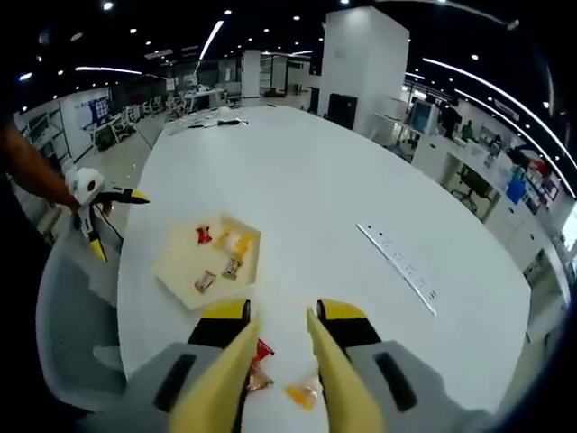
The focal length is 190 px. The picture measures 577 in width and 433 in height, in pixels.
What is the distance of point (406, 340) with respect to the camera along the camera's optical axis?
9.20 inches

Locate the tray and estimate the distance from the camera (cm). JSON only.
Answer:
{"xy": [180, 271], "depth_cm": 32.1}

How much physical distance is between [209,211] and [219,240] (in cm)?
12.7

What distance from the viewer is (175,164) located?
0.66 metres

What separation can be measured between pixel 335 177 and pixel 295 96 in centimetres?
656.5

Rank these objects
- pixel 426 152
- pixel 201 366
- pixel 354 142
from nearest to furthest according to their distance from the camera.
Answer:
pixel 201 366, pixel 354 142, pixel 426 152

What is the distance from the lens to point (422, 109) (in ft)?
4.93

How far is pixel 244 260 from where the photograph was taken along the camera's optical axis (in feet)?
1.15

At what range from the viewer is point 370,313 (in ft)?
0.93

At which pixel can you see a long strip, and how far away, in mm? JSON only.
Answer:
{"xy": [397, 266], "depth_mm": 356}

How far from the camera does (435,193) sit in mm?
607

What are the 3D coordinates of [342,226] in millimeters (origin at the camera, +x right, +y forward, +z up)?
(135, 443, -20)

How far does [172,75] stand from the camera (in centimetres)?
415.4

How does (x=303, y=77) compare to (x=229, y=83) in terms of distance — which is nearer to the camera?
(x=229, y=83)

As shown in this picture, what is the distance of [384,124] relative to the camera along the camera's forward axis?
2.55 metres

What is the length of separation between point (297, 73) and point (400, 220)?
6962mm

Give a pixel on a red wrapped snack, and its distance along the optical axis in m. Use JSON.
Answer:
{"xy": [261, 350], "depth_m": 0.223}

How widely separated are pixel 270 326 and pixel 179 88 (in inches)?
283.25

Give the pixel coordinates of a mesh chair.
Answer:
(68,333)

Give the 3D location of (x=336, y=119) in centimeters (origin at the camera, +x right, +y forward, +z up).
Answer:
(75.0, 247.2, 146.7)

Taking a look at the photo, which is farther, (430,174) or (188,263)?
(430,174)
